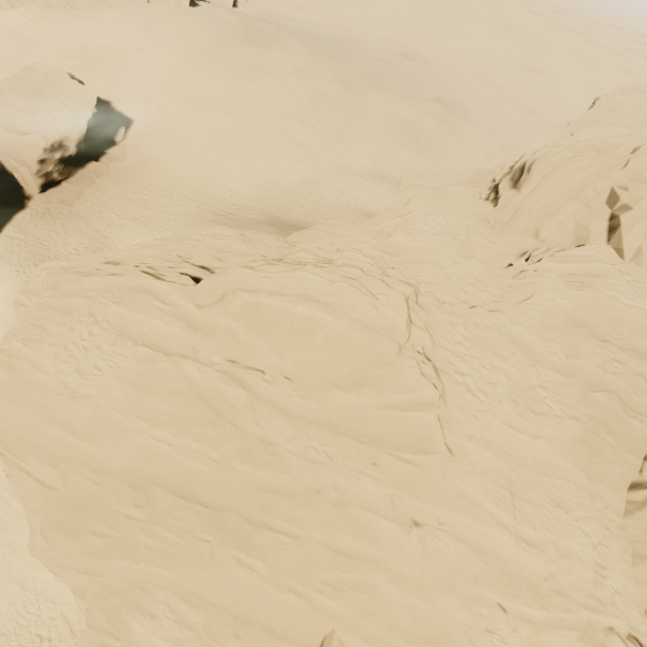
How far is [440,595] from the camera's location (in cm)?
1017

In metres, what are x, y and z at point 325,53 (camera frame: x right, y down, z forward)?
(0.22, -39.26, 48.67)

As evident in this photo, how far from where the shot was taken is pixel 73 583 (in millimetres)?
17669

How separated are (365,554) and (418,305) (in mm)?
8878

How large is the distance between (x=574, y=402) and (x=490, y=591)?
777 cm

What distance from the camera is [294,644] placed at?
12.3 metres

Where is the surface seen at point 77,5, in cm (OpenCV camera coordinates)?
(-2707, -3504, 3691)

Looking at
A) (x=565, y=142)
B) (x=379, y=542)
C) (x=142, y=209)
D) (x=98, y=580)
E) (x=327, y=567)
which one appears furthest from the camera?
(x=142, y=209)

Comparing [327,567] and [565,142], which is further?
[565,142]

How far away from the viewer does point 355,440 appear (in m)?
12.1

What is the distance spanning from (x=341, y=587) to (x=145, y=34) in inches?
2048

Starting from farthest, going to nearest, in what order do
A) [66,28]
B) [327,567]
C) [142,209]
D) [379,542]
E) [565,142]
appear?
1. [66,28]
2. [142,209]
3. [565,142]
4. [327,567]
5. [379,542]

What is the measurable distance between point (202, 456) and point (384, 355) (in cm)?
786

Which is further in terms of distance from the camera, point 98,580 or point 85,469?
point 98,580

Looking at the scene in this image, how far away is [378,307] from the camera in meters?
11.4

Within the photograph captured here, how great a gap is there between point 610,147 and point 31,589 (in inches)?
1541

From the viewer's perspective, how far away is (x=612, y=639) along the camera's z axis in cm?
1011

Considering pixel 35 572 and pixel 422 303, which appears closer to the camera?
pixel 422 303

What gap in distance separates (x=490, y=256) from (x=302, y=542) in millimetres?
17834

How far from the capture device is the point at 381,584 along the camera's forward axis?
33.1 ft

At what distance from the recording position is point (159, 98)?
34236 millimetres

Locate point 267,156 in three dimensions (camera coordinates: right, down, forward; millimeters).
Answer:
(-5881, -17659, 35542)

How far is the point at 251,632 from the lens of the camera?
13.0 meters
